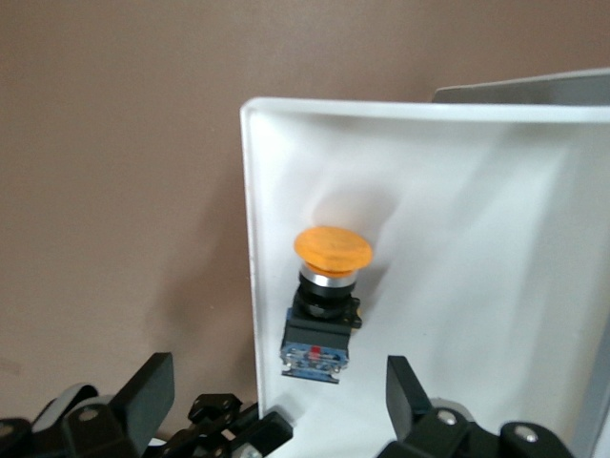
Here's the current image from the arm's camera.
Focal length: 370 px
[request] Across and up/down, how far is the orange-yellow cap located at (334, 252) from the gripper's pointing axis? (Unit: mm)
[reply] right by 23 mm, up by 49 mm
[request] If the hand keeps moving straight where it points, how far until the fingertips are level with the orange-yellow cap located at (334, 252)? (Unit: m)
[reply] 0.008 m
